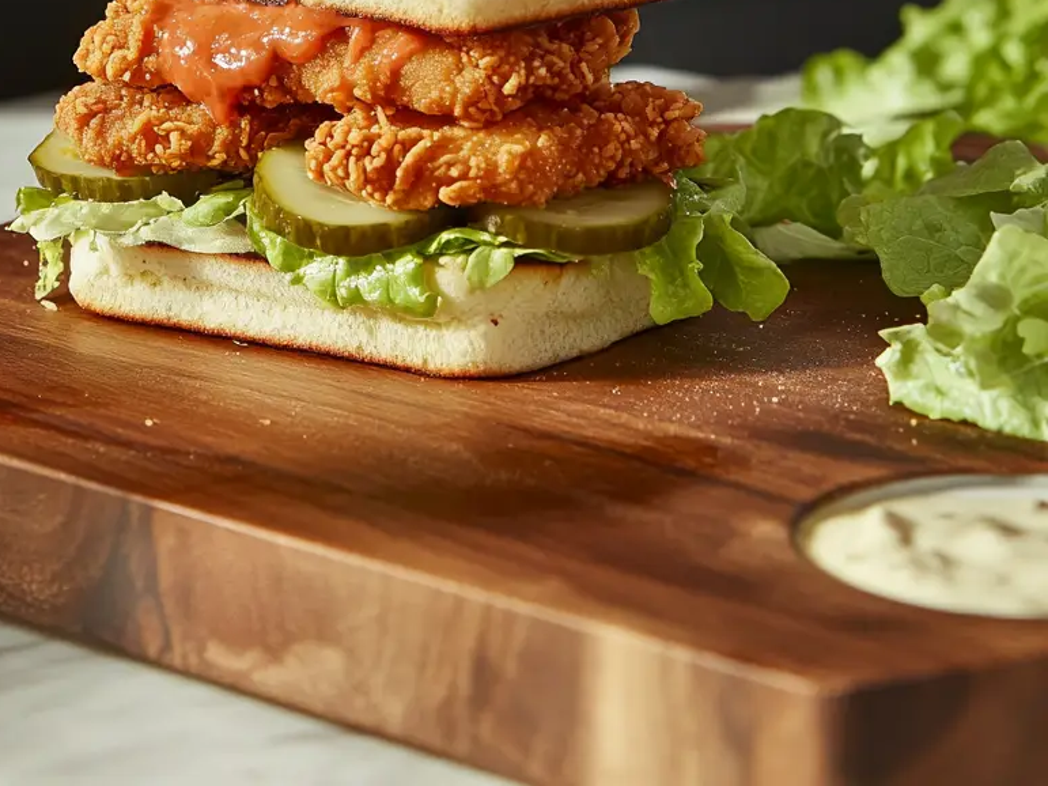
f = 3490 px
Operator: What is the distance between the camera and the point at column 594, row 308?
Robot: 77.5 cm
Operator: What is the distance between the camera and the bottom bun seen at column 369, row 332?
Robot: 76.9 cm
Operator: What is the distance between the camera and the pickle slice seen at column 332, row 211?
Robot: 76.4 cm
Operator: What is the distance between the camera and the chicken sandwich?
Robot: 77.5 cm
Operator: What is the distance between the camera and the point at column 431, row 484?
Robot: 69.0 cm
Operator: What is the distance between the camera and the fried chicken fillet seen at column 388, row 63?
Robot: 76.7 cm
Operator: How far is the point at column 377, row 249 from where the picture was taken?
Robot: 76.1 cm
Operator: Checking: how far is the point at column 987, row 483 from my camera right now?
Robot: 69.6 cm
